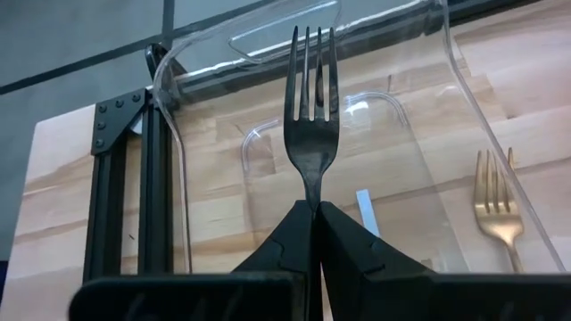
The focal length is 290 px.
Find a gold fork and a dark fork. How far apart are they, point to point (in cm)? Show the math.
Gold fork: at (498, 218), depth: about 19.7 cm
Dark fork: at (310, 135), depth: about 11.2 cm
Gap across the image: about 14.4 cm
Depth gap = 19.7 - 11.2 = 8.5 cm
Distance = sqrt(gap across the image^2 + depth gap^2) = sqrt(14.4^2 + 8.5^2) = 16.7 cm
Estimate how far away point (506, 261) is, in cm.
19.0
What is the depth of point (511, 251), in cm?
19.1
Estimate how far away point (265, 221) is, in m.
0.240
